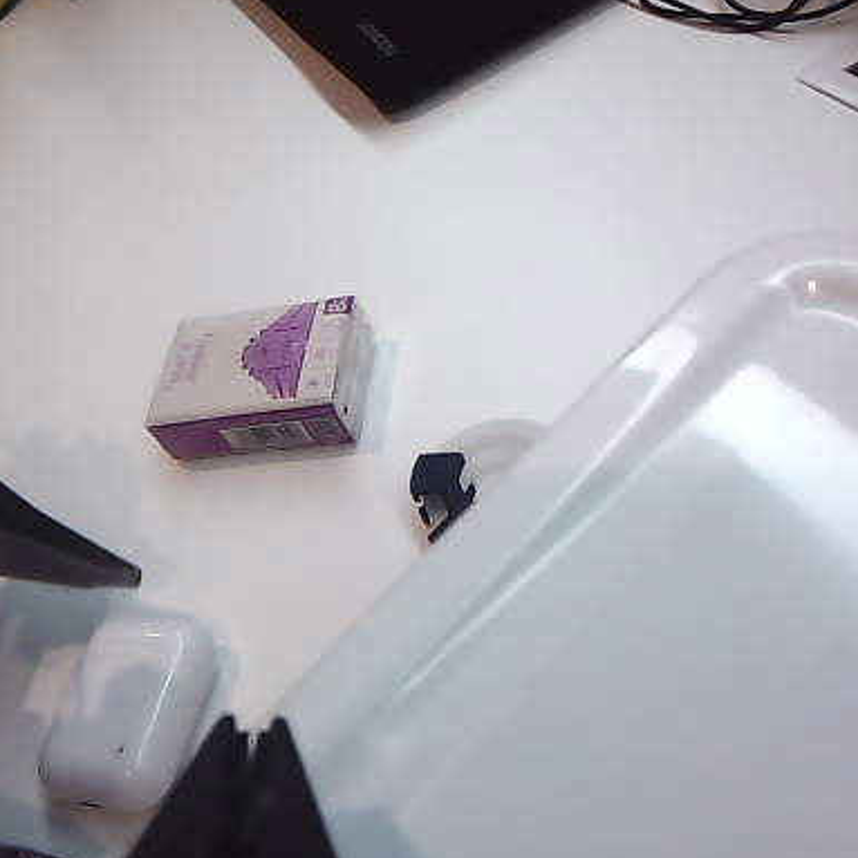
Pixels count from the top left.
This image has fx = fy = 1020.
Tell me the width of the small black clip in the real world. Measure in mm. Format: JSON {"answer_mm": 17}
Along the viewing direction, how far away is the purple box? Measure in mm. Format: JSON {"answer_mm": 354}
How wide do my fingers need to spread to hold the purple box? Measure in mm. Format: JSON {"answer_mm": 53}
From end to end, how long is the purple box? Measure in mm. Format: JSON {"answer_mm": 77}
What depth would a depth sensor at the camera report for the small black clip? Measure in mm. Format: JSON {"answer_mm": 311}
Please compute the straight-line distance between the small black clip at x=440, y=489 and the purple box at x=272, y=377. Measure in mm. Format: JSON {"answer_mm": 77}
